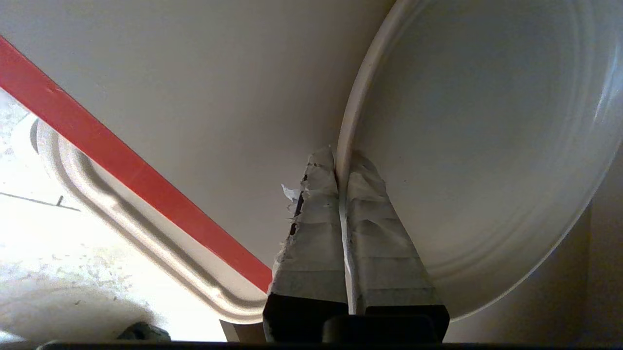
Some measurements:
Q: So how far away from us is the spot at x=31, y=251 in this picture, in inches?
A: Somewhere near 20.3in.
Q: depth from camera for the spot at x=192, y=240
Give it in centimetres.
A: Somewhere near 21.9cm.
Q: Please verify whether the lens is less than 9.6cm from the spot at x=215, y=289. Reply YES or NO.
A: NO
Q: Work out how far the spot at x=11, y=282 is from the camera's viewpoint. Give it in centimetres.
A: 51.6cm.
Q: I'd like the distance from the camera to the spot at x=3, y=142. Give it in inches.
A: I'd estimate 17.8in.
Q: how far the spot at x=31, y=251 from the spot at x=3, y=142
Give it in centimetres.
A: ~18.5cm
